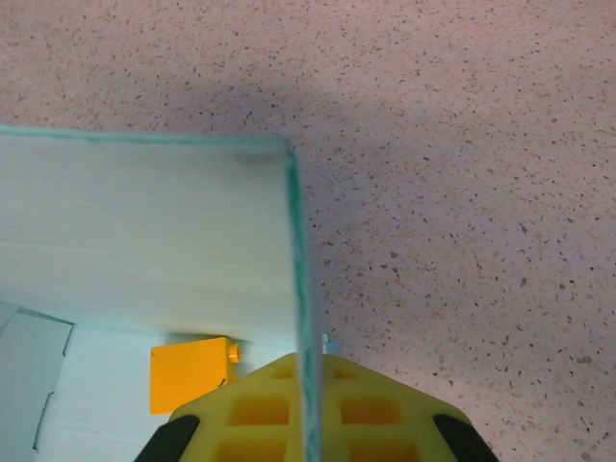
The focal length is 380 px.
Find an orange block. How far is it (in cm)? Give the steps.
Position in the image: (189, 370)
Endpoints: (150, 381), (233, 369)
Span in the image = sqrt((233 - 150)**2 + (381 - 369)**2) = 84 px
Physical span ~ 4.0 cm
Depth = focal length * physical span / span in the image = 380 * 4.0 / 84 = 18.1 cm
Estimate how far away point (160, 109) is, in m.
0.270
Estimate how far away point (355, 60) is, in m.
0.277
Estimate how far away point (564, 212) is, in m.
0.221
